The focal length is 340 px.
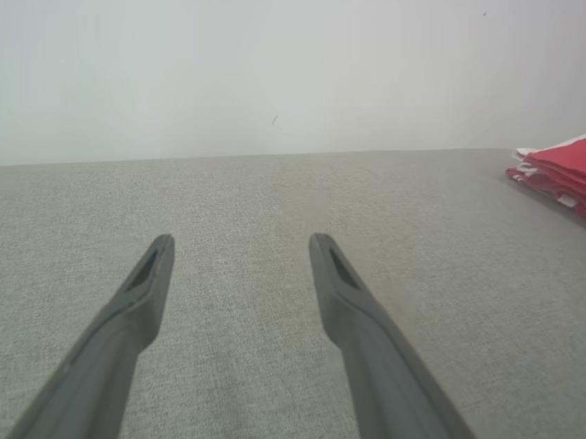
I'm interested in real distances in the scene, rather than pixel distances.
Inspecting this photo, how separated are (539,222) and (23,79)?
0.652 m

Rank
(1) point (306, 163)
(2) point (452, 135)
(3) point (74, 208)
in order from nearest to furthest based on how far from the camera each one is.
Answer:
(3) point (74, 208) → (1) point (306, 163) → (2) point (452, 135)

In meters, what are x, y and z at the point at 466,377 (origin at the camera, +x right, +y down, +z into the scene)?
(0.100, 0.092, 0.206)

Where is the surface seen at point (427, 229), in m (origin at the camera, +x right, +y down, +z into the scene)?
(0.120, 0.009, 0.325)

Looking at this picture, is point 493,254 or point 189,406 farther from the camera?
point 493,254

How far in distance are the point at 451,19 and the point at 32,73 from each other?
0.688 m

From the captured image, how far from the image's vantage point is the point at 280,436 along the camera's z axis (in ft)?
0.508

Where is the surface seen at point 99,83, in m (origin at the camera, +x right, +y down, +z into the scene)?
(-0.278, -0.200, 0.458)

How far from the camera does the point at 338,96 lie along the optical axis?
0.631 metres

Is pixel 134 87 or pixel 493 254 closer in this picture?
pixel 493 254

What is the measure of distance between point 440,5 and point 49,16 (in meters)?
0.612

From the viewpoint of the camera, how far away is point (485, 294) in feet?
0.875

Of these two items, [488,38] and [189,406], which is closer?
[189,406]

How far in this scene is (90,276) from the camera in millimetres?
202

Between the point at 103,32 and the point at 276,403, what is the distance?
50.3cm

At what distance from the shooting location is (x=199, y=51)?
0.496 m

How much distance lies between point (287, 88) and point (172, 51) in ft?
0.643

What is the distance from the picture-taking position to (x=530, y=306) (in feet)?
0.878

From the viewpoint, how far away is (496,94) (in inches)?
30.81

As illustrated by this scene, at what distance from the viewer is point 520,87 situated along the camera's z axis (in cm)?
79.9

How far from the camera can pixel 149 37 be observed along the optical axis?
0.458 m

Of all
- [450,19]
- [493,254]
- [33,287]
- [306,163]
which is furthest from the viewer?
[450,19]

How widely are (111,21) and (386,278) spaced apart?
1.550 ft
